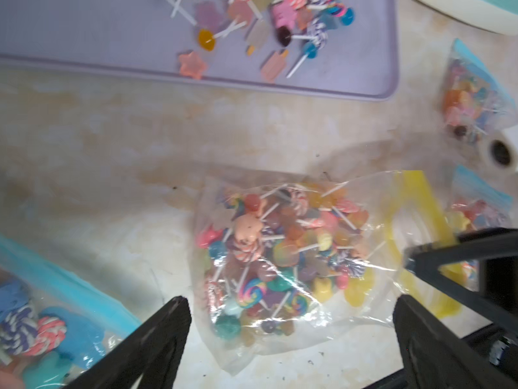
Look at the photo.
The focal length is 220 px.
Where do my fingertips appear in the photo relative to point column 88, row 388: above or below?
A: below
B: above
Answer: B
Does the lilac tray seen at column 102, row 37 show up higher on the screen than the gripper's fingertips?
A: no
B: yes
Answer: B
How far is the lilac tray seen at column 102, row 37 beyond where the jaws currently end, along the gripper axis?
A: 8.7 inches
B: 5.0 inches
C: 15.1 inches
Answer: B
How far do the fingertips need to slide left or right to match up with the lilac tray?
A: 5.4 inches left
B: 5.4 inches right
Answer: A
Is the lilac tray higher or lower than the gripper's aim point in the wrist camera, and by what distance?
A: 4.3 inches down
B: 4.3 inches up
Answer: B
